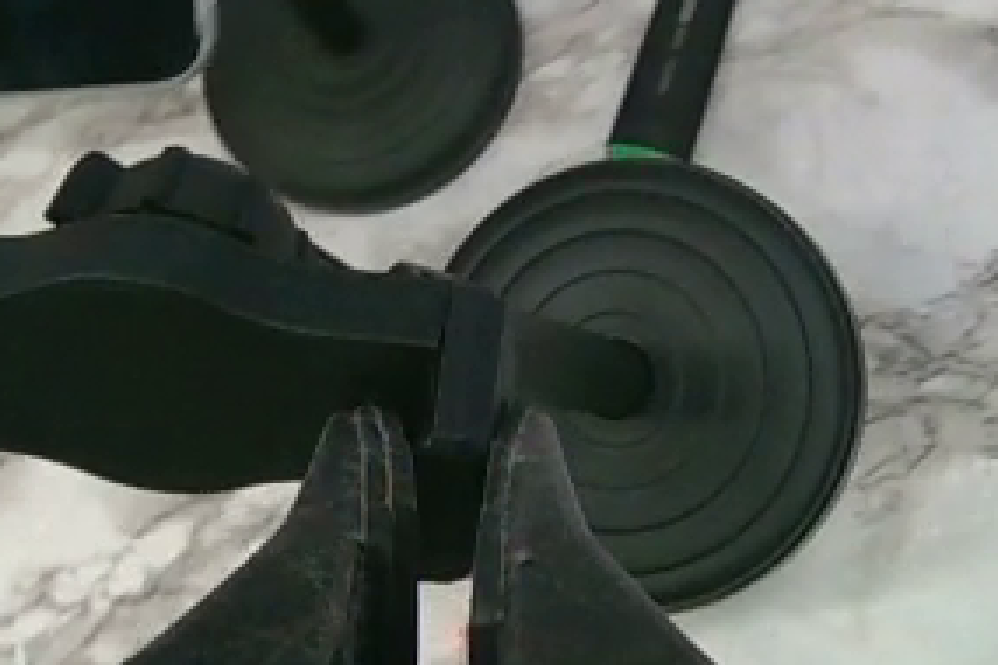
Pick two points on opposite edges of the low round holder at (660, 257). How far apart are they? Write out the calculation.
Physical size ≈ 10.5 cm
Edge pixels: (584, 165), (794, 549)
Size in the image = √((794 - 584)² + (549 - 165)²) = 438 px
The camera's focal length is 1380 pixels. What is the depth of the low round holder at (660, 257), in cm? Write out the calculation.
Distance from the camera = focal length × physical size / size in the image = 1380 × 10.5 / 438 = 33.1 cm
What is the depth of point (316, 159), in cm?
45.5
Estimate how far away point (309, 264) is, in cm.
14.1
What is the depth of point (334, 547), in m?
0.101
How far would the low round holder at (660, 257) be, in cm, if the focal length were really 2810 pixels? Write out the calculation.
Distance from the camera = focal length × physical size / size in the image = 2810 × 10.5 / 438 = 67.4 cm
